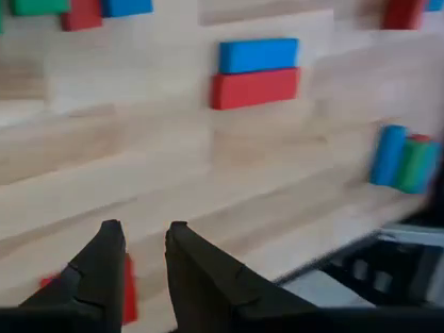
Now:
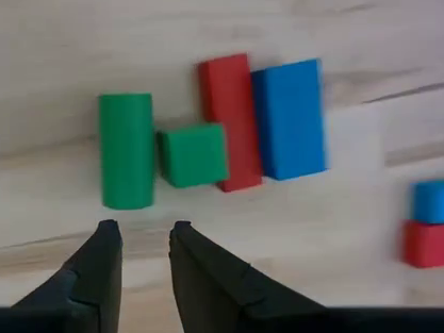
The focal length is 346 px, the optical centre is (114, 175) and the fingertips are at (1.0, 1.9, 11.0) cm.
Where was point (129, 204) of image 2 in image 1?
out of view
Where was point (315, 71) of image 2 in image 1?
out of view
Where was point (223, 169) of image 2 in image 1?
[65, 2]
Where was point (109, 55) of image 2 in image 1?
out of view
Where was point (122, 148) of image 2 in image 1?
out of view
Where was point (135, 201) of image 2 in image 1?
out of view
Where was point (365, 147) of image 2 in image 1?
[186, 5]
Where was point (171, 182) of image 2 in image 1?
[17, 12]
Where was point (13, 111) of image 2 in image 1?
out of view
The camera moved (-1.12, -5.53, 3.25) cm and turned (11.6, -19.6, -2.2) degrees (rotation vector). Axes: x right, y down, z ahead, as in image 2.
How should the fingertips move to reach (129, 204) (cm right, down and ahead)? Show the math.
Match in image 1: out of view, so can't triangulate
Depth: about 18.1 cm
Right of the camera = (x - centre x) * depth / focal length = (129 - 114) * 18.1 / 346 = 0.8 cm
Down from the camera = (y - centre y) * depth / focal length = (204 - 175) * 18.1 / 346 = 1.5 cm
From the fingertips = (right, down, depth) - fingertips = (0.8, 1.5, 18.1) - (1.0, 1.9, 11.0) = (-0.2, -0.4, 7.1) cm
Between the fingers? no
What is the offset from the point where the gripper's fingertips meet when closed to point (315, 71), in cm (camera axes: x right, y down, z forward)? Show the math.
Match in image 1: out of view, so can't triangulate
Depth: about 17.3 cm
Right of the camera: about 10.2 cm
Down from the camera: about -5.3 cm
From the fingertips = (right, down, depth) - fingertips = (10.2, -5.3, 17.3) - (1.0, 1.9, 11.0) = (9.2, -7.2, 6.3) cm
Between the fingers? no
